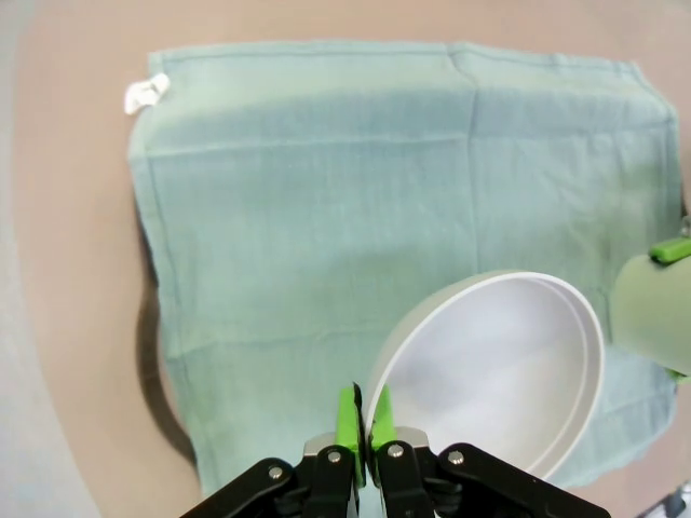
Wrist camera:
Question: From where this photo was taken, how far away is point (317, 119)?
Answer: about 0.201 m

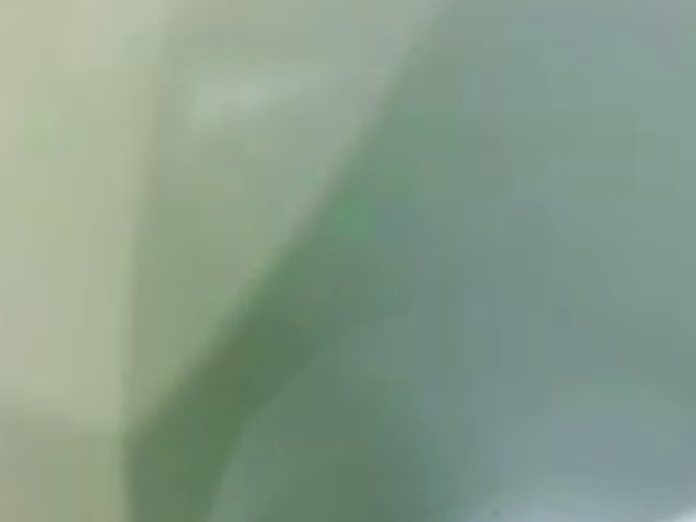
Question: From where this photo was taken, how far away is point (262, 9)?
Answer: about 0.120 m

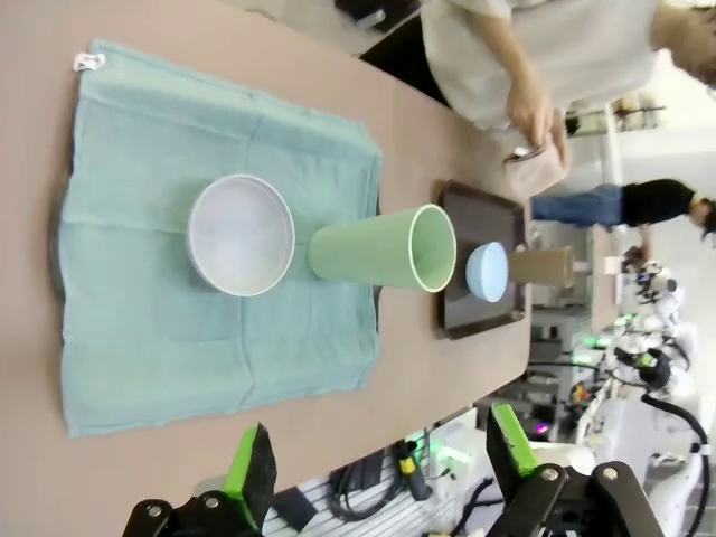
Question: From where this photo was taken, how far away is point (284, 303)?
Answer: about 0.478 m

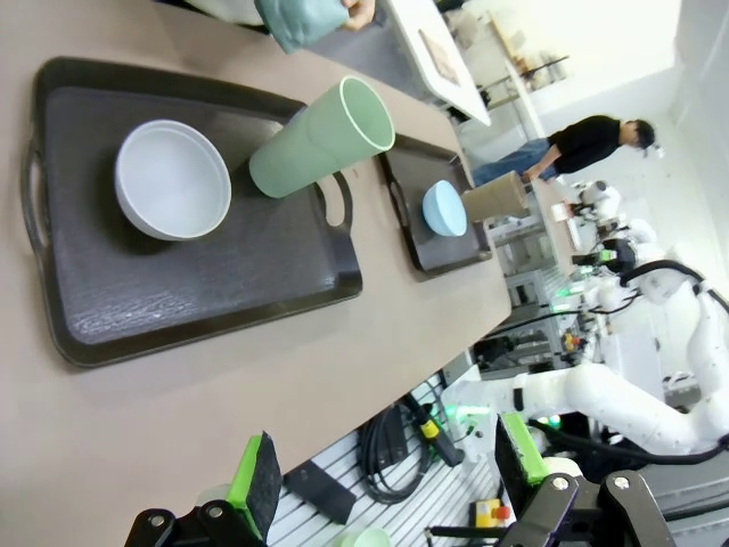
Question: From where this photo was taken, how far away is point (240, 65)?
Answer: about 0.552 m

